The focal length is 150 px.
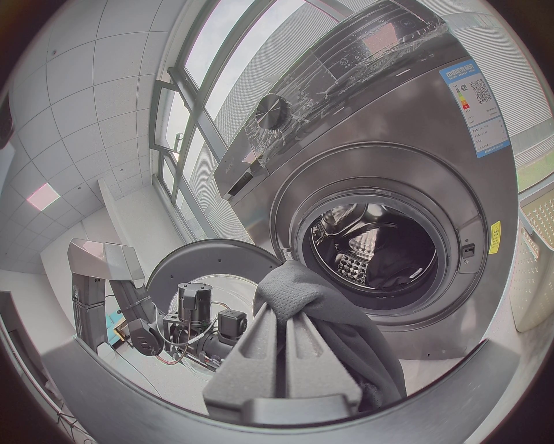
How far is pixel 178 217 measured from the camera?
3296 millimetres

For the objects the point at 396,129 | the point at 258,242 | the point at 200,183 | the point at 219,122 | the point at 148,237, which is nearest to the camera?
the point at 396,129

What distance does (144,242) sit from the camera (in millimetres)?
2741

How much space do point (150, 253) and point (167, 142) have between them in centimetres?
244.3

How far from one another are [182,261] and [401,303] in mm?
512

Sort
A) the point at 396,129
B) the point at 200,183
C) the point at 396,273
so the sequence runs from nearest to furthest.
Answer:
the point at 396,129, the point at 396,273, the point at 200,183

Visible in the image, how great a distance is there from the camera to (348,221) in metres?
0.55

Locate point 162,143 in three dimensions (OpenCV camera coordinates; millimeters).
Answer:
(-2112, -1431, 2128)

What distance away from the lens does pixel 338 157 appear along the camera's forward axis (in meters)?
0.20

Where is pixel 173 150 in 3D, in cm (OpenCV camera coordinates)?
(-172.8, -117.9, 202.9)

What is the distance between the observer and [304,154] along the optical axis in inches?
8.82

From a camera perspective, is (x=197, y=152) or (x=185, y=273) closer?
(x=185, y=273)

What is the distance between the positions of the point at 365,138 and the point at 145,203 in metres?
4.45

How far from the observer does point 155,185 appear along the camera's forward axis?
3.18 meters

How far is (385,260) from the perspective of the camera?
34.0 centimetres

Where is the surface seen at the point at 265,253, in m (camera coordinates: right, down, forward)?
(-0.030, 0.081, 0.378)

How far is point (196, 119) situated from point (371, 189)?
1.80m

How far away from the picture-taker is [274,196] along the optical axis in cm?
31.4

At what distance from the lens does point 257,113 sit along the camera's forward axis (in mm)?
219

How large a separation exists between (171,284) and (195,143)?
201.2 cm

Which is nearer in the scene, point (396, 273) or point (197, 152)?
point (396, 273)

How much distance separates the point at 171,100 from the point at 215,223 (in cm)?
205.3

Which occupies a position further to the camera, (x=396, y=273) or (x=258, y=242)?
(x=258, y=242)
